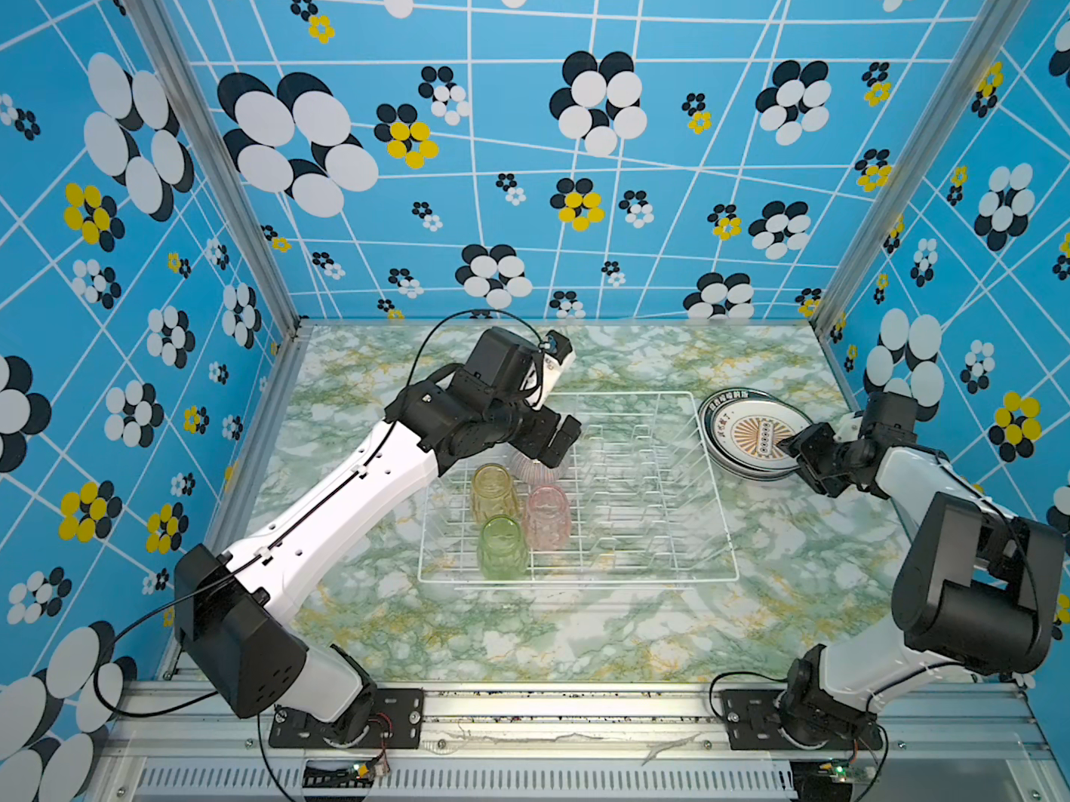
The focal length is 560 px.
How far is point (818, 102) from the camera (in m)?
0.90
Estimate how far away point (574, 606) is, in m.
0.85
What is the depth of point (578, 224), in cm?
108.7
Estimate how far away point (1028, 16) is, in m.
0.75
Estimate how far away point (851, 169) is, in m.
0.98
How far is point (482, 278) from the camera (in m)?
1.19
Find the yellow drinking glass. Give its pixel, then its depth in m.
(493, 493), 0.843 m
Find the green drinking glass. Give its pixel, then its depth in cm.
(504, 554), 79.1 cm
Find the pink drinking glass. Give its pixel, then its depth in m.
(548, 517), 0.829 m
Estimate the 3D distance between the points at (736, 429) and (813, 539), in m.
0.21
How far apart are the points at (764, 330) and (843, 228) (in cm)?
25.1
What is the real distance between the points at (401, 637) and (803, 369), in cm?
91.5
